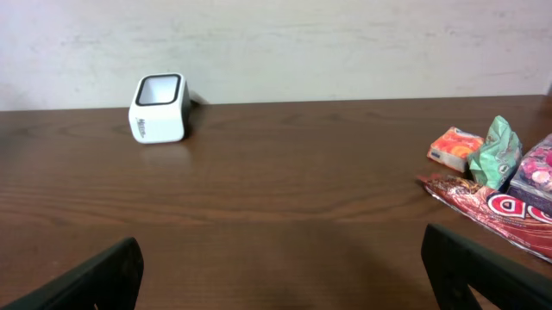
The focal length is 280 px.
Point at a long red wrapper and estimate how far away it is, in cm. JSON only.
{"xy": [497, 210], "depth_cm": 29.8}
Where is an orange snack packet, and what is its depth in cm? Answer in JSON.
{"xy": [451, 149], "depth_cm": 38.5}
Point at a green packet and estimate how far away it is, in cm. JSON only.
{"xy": [495, 159], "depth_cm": 33.0}
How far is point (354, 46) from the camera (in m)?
0.534
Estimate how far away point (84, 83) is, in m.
0.597
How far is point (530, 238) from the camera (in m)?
0.274
